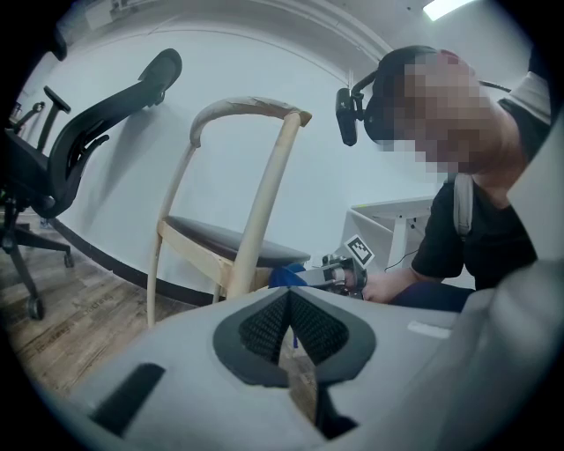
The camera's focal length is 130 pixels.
(1) depth from camera for the white desk near (388,224)
No need to be exact.
Solution: 916 millimetres
(2) Tell me the distance from the camera to the spot at (336,318). No need to be exact.
Solution: 61 millimetres
(3) closer to camera: the spot at (244,188) or the spot at (333,317)?
Solution: the spot at (333,317)
(4) Say the depth of the spot at (300,304). No need to be exact.
Solution: 94 millimetres
(5) Please determine how far apart the spot at (336,318) and the white desk near (388,224) are. No need to be exact.
Solution: 1174 millimetres
(6) Of the spot at (226,286) and the spot at (281,226), is the latter farther from the camera?
Solution: yes
(7) What's the range from the camera to the spot at (286,290)? No need to be exact.
Solution: 104 millimetres
